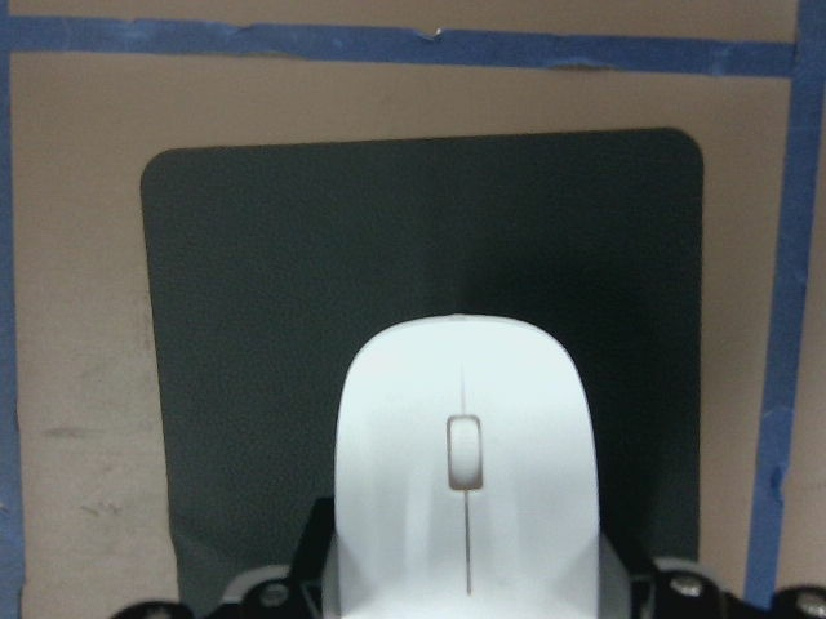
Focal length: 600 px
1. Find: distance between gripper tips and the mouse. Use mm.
36mm
